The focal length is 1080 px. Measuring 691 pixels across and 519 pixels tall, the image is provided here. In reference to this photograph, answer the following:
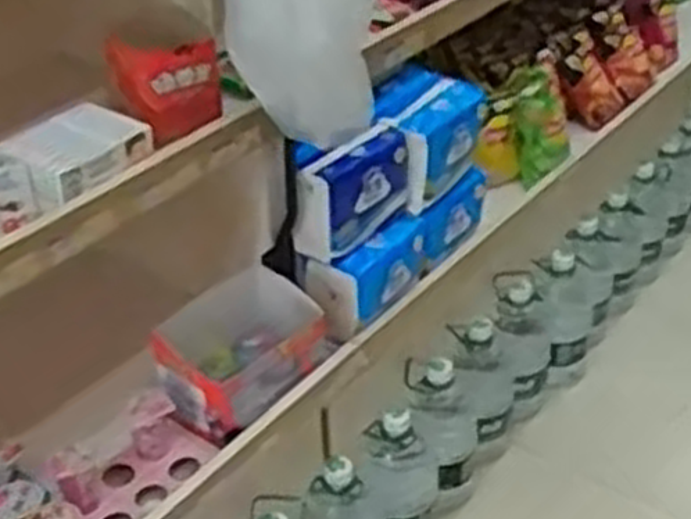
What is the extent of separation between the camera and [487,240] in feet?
6.991

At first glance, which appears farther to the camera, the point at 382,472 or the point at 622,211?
the point at 622,211

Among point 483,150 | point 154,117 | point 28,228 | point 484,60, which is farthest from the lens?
point 484,60

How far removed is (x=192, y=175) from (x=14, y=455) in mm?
445

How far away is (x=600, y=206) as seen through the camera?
2509 mm

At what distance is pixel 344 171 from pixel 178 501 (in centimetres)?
57.2

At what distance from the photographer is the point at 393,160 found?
5.854 ft

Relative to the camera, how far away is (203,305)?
5.657 ft

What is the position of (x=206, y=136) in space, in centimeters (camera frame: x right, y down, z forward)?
(-19.5, -17.4, 155.7)

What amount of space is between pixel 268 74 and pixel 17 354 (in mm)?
657

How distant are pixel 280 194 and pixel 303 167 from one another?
0.187 feet

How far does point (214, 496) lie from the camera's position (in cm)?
158.3

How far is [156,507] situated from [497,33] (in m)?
1.414

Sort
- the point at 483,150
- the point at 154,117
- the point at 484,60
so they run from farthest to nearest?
the point at 484,60 > the point at 483,150 > the point at 154,117

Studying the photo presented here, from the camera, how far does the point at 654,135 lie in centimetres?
262.5

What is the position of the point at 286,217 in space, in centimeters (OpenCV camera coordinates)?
(-9.2, -6.8, 174.4)

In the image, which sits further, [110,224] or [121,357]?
[121,357]

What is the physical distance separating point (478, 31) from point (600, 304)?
697 millimetres

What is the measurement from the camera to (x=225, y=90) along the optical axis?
1.608 metres

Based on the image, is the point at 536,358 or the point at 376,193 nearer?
the point at 376,193

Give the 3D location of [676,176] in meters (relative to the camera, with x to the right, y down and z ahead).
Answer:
(0.856, -0.214, 2.734)

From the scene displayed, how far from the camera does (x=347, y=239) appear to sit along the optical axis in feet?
5.810

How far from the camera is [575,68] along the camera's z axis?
7.971ft
